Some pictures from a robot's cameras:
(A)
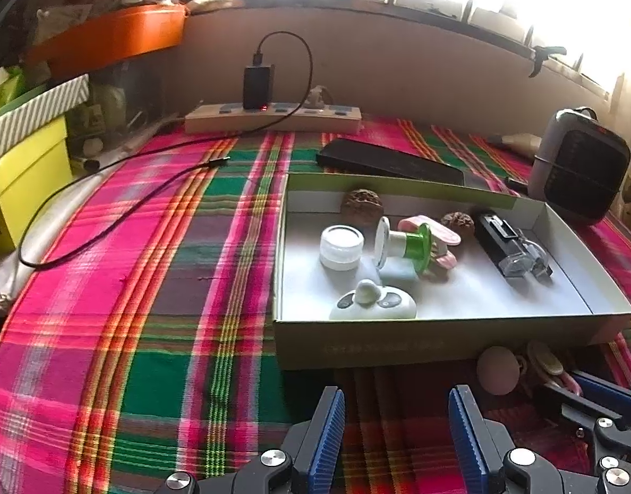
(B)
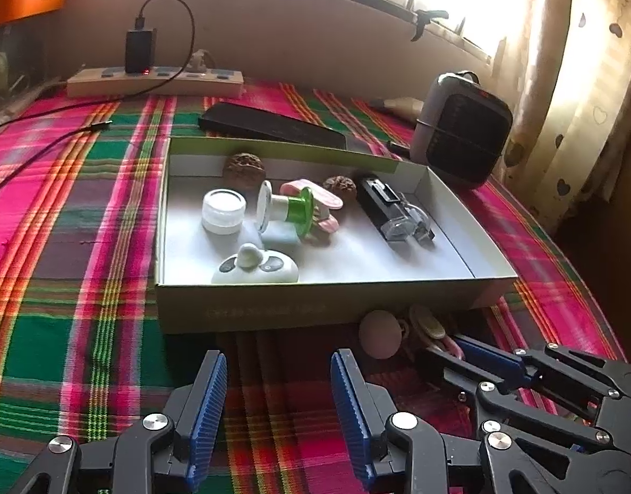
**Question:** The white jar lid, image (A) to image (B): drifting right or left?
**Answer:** left

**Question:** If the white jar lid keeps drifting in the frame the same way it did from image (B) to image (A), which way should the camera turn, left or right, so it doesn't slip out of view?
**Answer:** right

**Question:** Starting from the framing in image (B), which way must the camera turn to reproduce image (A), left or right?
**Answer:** left

